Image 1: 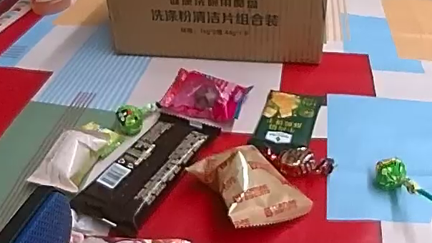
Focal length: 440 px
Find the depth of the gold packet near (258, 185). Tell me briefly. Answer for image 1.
Somewhere near 281 mm.
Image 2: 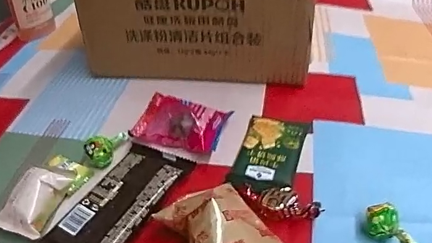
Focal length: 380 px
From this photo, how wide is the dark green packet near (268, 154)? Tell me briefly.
I'd estimate 46 mm.
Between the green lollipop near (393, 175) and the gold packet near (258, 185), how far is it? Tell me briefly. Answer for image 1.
Roughly 104 mm in a straight line.
